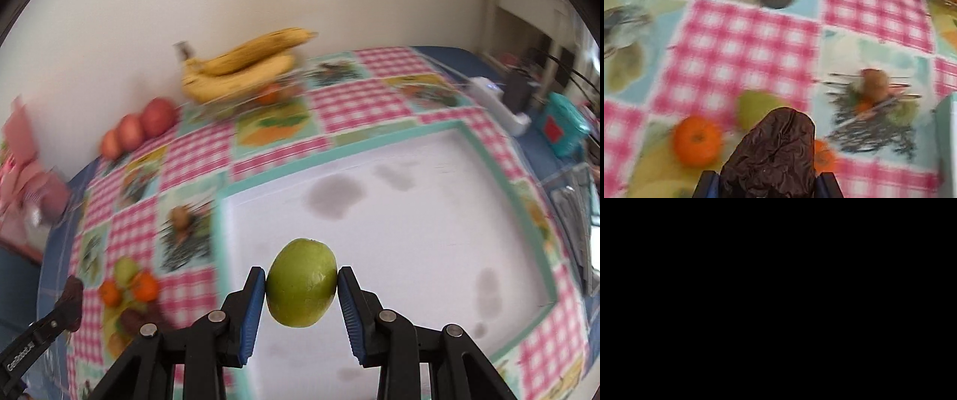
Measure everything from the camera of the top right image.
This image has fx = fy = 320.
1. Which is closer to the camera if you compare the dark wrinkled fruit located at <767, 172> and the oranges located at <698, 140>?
The dark wrinkled fruit.
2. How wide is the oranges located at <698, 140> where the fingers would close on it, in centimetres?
~3.6 centimetres.
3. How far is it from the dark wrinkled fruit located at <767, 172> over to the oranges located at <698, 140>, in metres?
~0.096 metres.
